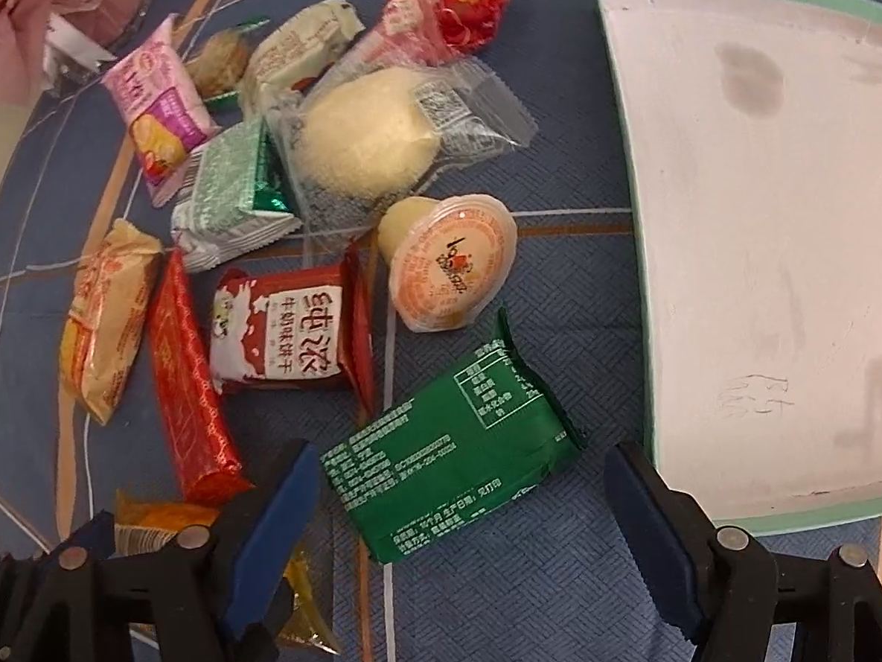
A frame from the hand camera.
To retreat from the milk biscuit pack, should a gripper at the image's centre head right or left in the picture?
Right.
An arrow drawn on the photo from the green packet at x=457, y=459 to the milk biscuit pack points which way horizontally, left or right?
Left.
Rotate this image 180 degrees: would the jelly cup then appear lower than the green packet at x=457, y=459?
Yes.
